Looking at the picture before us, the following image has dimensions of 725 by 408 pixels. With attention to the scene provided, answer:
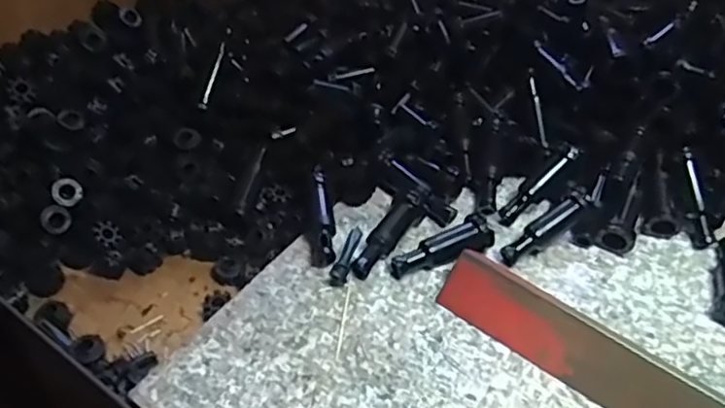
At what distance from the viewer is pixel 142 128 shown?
47.2cm

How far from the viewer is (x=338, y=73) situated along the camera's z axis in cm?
51.9

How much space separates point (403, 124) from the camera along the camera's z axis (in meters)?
0.487

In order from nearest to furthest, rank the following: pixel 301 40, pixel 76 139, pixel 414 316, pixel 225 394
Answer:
pixel 225 394 < pixel 414 316 < pixel 76 139 < pixel 301 40

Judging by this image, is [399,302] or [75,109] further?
[75,109]

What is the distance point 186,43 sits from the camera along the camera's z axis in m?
0.511

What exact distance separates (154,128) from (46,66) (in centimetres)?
9.3

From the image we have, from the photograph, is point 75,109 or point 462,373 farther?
point 75,109

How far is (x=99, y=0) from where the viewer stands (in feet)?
1.725

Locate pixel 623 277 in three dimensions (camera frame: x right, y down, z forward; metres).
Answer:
(0.169, 0.047, 0.430)

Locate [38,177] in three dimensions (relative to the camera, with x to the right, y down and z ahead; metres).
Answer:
(-0.215, -0.018, 0.441)

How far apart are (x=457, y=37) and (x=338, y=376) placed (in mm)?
287

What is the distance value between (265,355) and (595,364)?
183mm

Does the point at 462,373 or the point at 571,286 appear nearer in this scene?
the point at 462,373

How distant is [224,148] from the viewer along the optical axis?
490mm

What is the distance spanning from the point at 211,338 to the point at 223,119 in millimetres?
183

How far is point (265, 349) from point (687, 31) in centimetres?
42.8

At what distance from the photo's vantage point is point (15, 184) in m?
0.438

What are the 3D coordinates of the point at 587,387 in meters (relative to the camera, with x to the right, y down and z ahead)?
(0.125, 0.102, 0.369)

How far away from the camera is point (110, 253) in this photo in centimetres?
42.5

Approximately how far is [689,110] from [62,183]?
1.454ft

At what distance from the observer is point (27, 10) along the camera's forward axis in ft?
1.582

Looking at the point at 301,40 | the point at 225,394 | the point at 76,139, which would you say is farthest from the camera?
the point at 301,40
